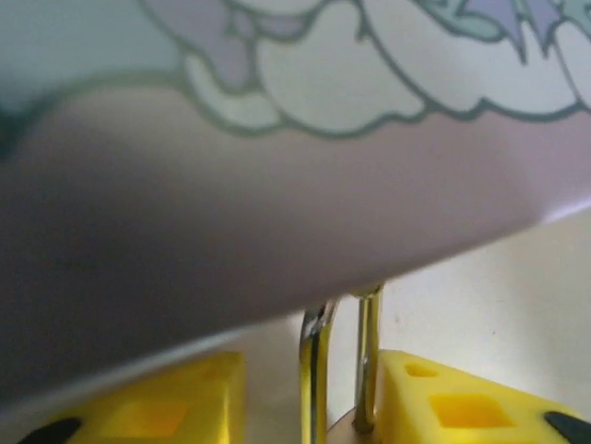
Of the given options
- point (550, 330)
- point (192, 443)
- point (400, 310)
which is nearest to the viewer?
point (192, 443)

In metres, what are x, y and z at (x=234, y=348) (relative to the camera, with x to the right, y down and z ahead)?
(-0.014, 0.029, 0.097)

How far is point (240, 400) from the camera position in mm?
90

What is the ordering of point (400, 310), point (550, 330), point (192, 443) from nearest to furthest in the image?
1. point (192, 443)
2. point (400, 310)
3. point (550, 330)

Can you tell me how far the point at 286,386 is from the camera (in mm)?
101

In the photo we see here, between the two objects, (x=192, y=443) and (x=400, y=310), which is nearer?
(x=192, y=443)

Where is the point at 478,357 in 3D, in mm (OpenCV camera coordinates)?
(58, 43, 132)

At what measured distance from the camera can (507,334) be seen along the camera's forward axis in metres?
0.140

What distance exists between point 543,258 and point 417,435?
122mm

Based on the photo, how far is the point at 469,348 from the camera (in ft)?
0.430

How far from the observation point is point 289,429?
0.100 meters

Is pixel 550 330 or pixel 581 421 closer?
pixel 581 421

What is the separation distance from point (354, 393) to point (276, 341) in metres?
0.027

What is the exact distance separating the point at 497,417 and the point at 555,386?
105 millimetres

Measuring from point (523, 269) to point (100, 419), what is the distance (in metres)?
0.141

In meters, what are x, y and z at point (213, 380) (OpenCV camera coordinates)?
(-0.015, 0.029, 0.077)

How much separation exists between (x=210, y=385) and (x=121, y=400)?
0.015 m

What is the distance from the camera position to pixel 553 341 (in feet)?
0.497

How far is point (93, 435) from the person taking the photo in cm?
6.1

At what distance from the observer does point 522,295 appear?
14.7 centimetres

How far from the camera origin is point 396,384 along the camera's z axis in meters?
0.076
